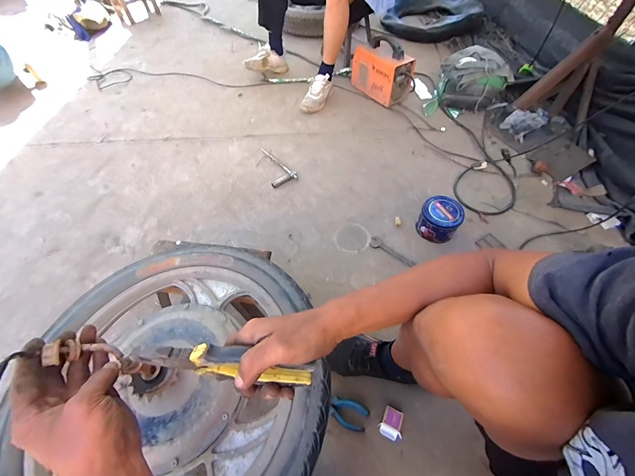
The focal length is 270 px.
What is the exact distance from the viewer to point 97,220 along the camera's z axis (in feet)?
3.01

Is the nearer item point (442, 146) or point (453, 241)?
point (453, 241)

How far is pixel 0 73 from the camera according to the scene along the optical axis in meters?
1.21

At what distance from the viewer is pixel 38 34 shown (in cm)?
164.3

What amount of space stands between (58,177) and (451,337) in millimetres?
1392

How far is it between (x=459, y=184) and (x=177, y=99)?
1.28m

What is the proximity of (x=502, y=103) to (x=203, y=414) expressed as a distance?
1.47 meters

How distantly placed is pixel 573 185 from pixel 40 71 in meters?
2.45

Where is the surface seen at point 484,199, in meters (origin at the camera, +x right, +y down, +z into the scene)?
(0.570, -0.130, 0.921)

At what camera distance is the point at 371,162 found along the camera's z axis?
1092mm

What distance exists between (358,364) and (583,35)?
64.68 inches

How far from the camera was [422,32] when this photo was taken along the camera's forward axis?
4.884 ft

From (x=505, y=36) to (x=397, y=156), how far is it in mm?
842

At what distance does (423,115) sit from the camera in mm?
1165

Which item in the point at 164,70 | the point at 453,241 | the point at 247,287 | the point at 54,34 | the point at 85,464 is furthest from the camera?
the point at 54,34

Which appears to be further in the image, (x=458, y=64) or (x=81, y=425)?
(x=458, y=64)

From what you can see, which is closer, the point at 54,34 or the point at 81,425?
the point at 81,425

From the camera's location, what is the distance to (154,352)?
274mm

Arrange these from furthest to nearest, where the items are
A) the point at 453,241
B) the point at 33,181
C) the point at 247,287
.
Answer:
the point at 33,181
the point at 453,241
the point at 247,287

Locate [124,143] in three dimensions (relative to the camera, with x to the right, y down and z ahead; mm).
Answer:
(-795, -388, 1118)

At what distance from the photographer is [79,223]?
90.7cm

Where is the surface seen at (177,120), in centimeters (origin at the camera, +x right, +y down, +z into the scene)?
(-62.7, -52.7, 121.1)

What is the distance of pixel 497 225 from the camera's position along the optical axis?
0.86 metres
